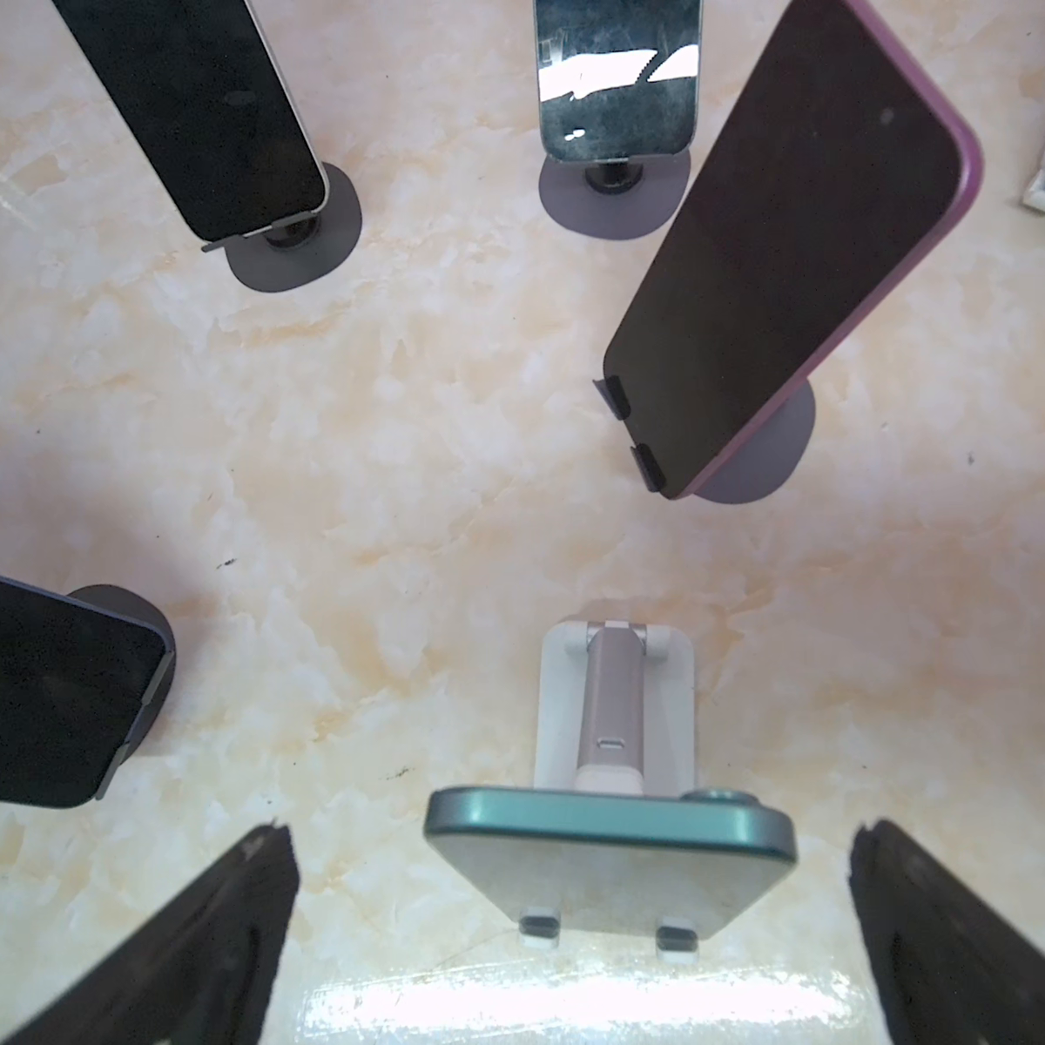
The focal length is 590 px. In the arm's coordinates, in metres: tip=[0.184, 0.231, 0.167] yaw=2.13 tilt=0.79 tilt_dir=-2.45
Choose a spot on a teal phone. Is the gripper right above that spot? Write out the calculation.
Teal phone: at (606, 860)
Going straight down, the gripper lands at: (569, 846)
Error right in the image ≈ 0.006 m
Error up in the image ≈ -0.005 m
Image right, in the arm's axes = (cos(yaw), sin(yaw)) = (cos(2.13), sin(2.13)) = (-0.531, 0.848)
Image up, in the arm's axes = (-sin(yaw), cos(yaw)) = (-0.848, -0.531)
Move = error right × image right + error up × image up = 0.006 × (-0.531, 0.848) + (-0.005) × (-0.848, -0.531) = (0.001, 0.008) m
New position = tip + move = (0.184, 0.231) + (0.001, 0.008) = (0.185, 0.239) m
Length of the move = √(0.001² + 0.008²) = 0.008 m
Lined up (within 0.02 m)? 0.008 < 0.02, so yes
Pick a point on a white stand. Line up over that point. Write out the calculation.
White stand: at (615, 706)
Going straight down, the gripper lands at: (569, 846)
Error right in the image ≈ 0.005 m
Error up in the image ≈ 0.024 m
Image right, in the arm's axes = (cos(yaw), sin(yaw)) = (cos(2.13), sin(2.13)) = (-0.531, 0.848)
Image up, in the arm's axes = (-sin(yaw), cos(yaw)) = (-0.848, -0.531)
Move = error right × image right + error up × image up = 0.005 × (-0.531, 0.848) + 0.024 × (-0.848, -0.531) = (-0.023, -0.009) m
New position = tip + move = (0.184, 0.231) + (-0.023, -0.009) = (0.161, 0.222) m
Length of the move = √((-0.023)² + (-0.009)²) = 0.025 m
Already lined up (within 0.02 m)? 0.025 ≥ 0.02, so no
